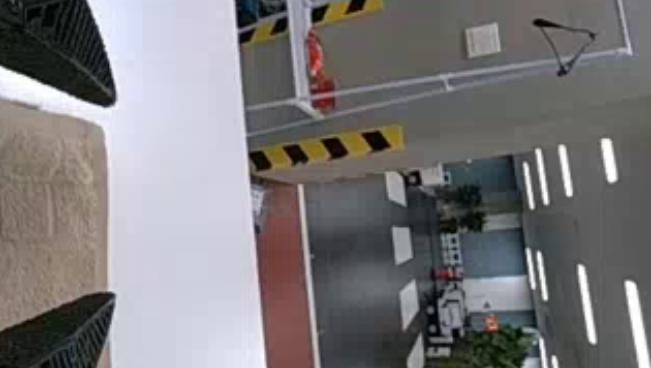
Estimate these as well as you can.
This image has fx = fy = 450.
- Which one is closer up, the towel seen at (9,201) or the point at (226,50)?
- Going with the towel seen at (9,201).
